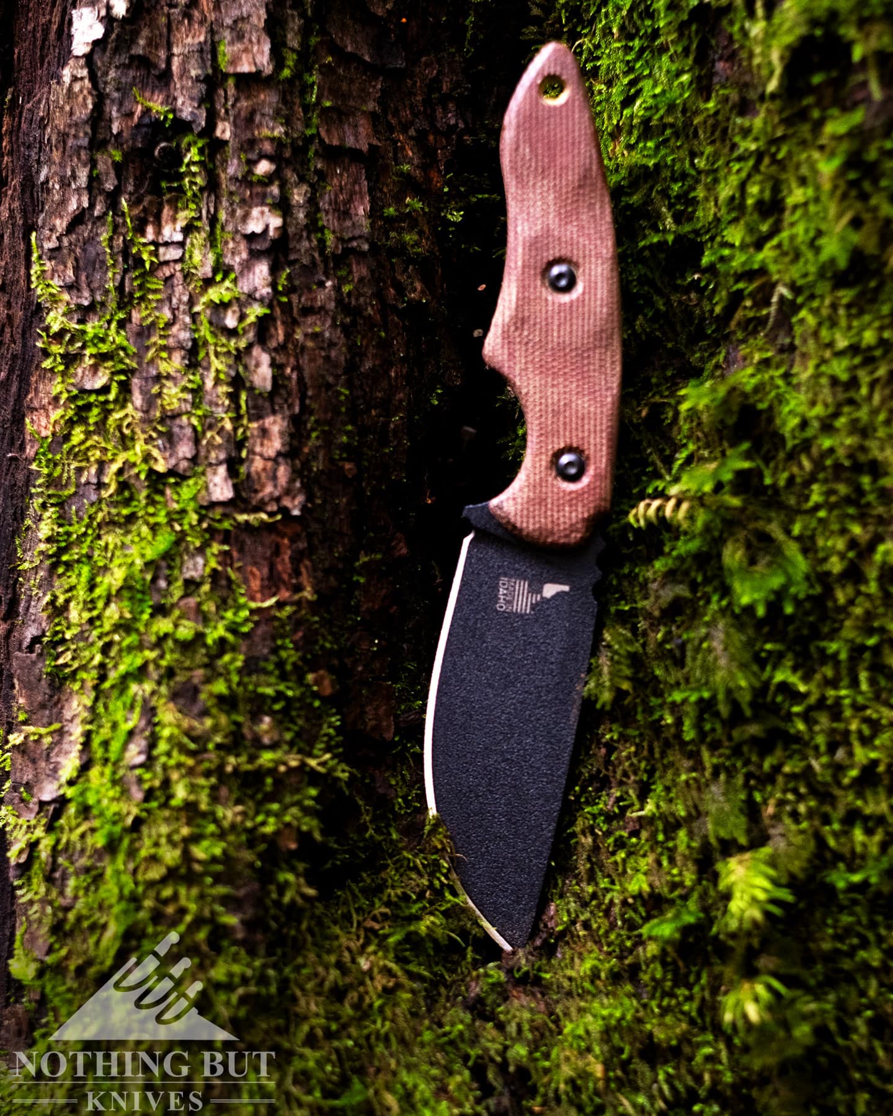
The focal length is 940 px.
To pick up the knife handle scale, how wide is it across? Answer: roughly 2.5 centimetres
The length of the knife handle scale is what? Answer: roughly 10.2 centimetres
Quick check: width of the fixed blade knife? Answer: roughly 2.7 centimetres
